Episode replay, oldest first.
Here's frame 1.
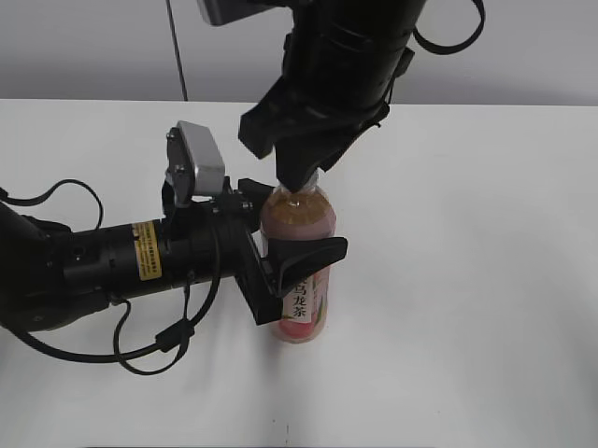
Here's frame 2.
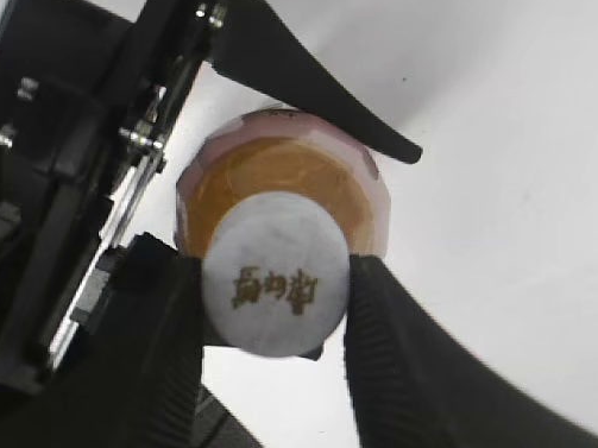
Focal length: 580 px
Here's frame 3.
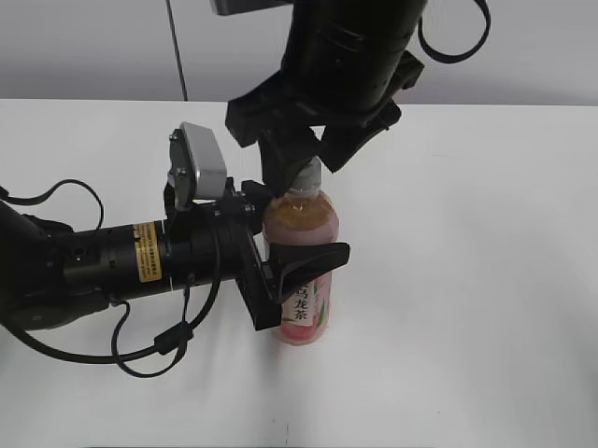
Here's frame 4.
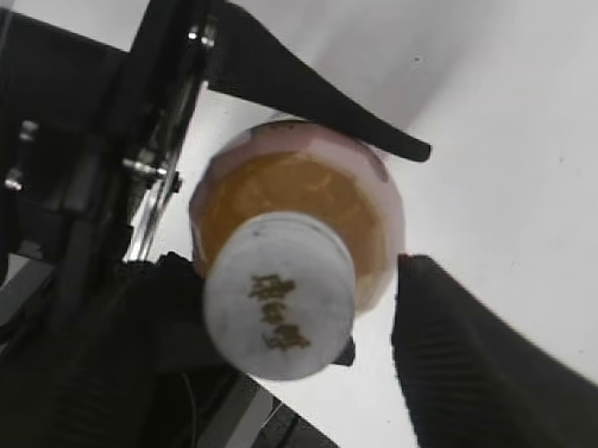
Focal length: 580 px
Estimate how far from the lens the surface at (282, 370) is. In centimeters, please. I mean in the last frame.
11.7 cm
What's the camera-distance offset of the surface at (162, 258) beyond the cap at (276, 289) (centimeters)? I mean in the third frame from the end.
7.3 cm
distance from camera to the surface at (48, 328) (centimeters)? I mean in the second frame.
18.1 cm
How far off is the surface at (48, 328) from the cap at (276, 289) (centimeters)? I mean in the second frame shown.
10.2 cm
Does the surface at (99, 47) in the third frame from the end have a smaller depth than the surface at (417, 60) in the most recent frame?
yes
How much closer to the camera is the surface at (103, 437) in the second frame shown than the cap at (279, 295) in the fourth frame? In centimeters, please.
4.8 cm
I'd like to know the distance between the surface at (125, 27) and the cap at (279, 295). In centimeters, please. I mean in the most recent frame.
25.7 cm
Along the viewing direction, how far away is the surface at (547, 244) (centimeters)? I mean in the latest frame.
32.7 cm
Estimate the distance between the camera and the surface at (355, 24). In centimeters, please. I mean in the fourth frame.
30.9 cm
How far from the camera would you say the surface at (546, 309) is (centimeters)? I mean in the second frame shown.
34.0 cm
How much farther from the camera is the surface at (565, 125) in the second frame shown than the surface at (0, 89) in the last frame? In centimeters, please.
17.8 cm
